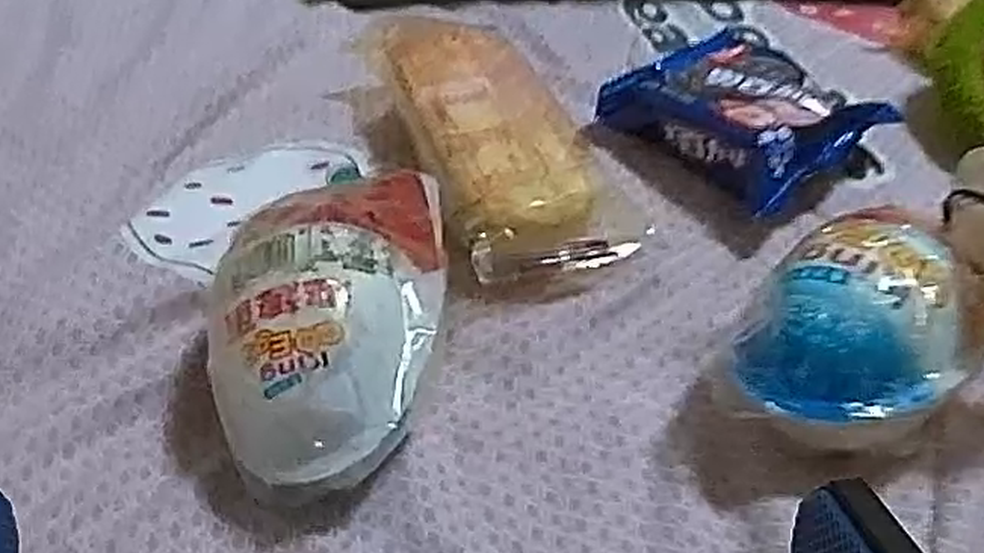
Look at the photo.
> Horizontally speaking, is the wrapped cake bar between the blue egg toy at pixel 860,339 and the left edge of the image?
Yes.
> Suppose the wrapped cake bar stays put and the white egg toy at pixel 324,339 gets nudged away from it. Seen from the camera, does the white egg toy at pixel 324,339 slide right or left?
Left.
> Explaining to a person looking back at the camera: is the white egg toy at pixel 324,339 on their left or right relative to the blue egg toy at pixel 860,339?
Right.
